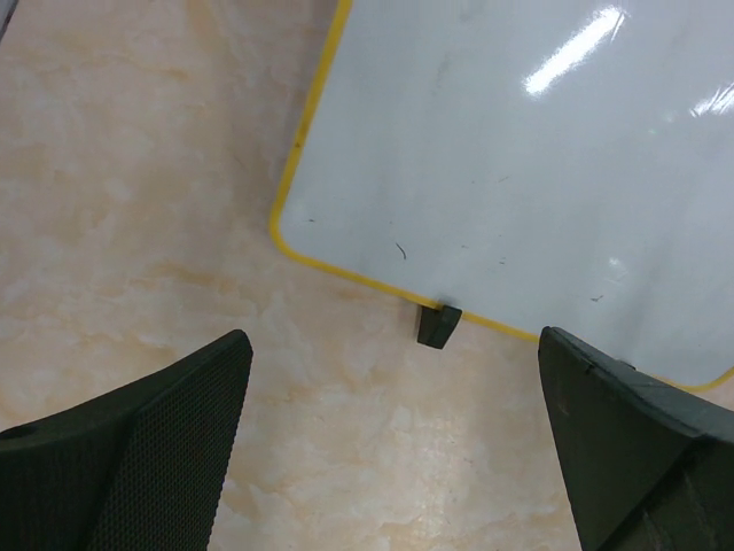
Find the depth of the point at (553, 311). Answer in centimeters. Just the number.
32.0
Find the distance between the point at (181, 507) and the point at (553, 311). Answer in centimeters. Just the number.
27.1
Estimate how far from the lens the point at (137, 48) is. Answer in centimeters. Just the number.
32.5
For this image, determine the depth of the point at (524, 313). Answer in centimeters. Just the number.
32.2
